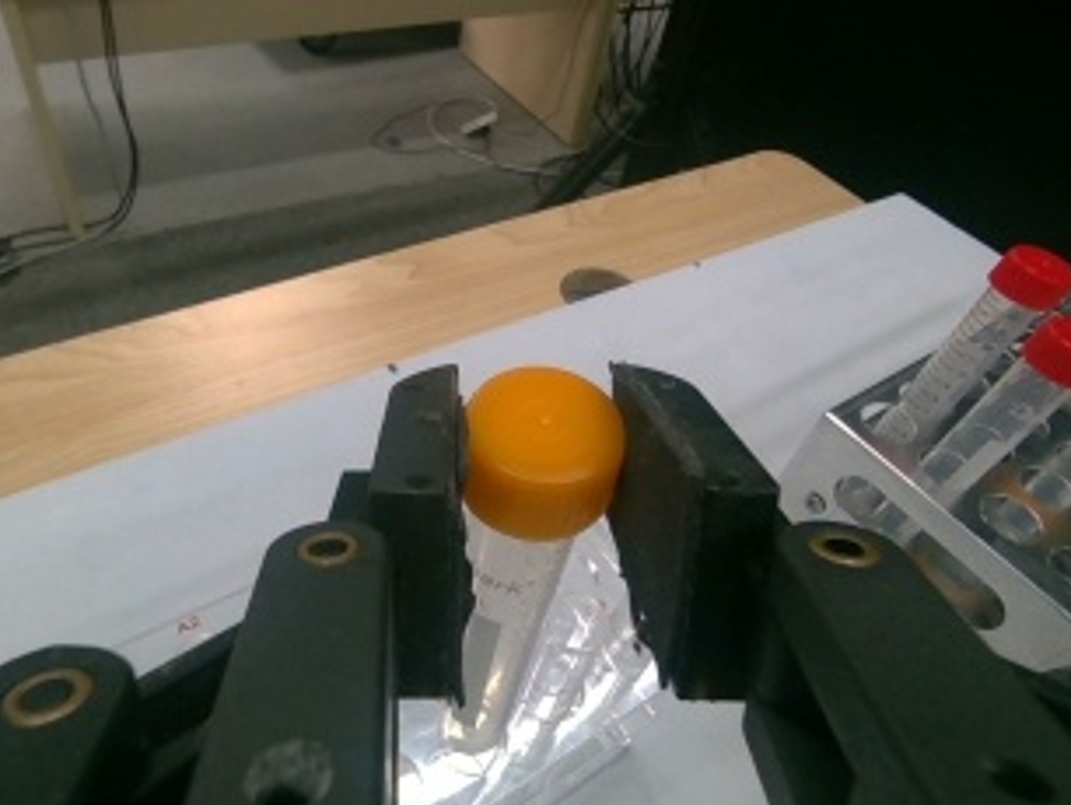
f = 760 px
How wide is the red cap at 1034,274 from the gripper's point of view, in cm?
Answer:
2.1 centimeters
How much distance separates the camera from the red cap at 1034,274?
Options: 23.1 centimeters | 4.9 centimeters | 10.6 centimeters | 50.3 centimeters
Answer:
23.1 centimeters
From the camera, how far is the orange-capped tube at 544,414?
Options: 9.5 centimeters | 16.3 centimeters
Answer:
9.5 centimeters
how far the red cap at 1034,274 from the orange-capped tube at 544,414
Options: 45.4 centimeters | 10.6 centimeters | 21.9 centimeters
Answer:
21.9 centimeters
